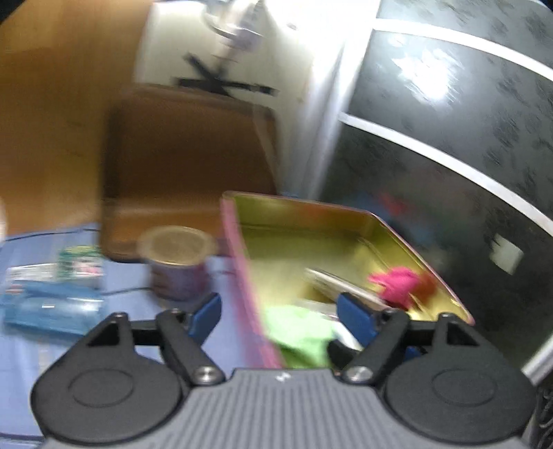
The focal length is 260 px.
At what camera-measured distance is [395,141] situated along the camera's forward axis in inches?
19.08

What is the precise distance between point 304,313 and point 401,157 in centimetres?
39.5

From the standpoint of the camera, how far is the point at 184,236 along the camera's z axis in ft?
0.996

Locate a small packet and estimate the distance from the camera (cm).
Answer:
[81, 264], 24.0 cm

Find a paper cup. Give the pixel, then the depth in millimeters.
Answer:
[176, 263], 256 millimeters

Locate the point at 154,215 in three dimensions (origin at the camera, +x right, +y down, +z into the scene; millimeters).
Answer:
(-227, -38, 415)

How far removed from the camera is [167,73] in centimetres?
36.2

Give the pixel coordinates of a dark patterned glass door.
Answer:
[449,121]

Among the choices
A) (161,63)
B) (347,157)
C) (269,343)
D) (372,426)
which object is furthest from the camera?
(347,157)

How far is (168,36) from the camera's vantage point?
0.317m

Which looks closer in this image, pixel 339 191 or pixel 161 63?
pixel 161 63

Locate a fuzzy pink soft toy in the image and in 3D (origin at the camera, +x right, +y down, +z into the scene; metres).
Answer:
(397,282), at (0.173, 0.068, 0.356)

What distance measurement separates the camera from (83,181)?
35.8 centimetres

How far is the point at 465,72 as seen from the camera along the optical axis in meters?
0.327

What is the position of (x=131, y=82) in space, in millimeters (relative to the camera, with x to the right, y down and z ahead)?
(-261, -266, 327)

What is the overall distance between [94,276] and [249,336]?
194mm

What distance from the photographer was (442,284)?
0.340m

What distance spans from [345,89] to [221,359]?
610mm

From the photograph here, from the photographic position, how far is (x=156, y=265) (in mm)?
251

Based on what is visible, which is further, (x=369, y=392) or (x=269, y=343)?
(x=269, y=343)

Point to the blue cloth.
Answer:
(31, 380)

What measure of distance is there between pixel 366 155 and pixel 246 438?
1.935ft

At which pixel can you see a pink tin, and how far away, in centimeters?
[242,276], 24.3 centimeters
